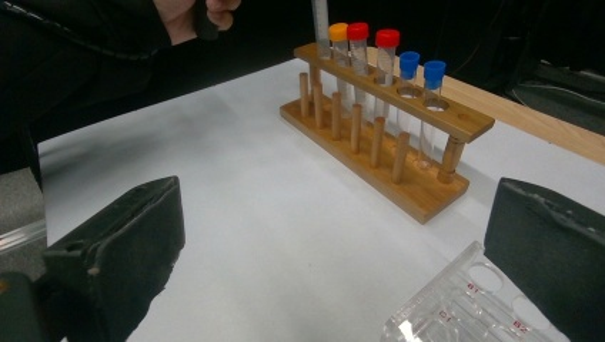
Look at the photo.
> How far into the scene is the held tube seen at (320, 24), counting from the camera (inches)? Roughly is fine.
14 inches.
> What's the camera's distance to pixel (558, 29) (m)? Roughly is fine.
1.71 metres.
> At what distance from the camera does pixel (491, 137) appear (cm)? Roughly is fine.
37 centimetres.
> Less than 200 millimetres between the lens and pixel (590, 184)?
No.
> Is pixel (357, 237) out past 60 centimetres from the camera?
No.
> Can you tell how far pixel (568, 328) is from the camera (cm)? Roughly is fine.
6 centimetres.
